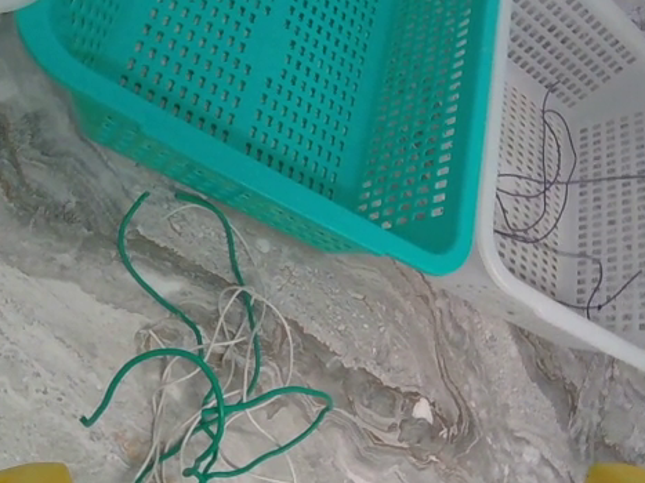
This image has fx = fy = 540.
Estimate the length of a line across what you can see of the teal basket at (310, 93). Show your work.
Actual size ≈ 25.6 cm
Opposite edges: (79, 116), (486, 116)
Apparent size = 486 - 79 = 407 px
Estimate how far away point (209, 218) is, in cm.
35.7
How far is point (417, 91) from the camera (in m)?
0.416
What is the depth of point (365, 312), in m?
0.411
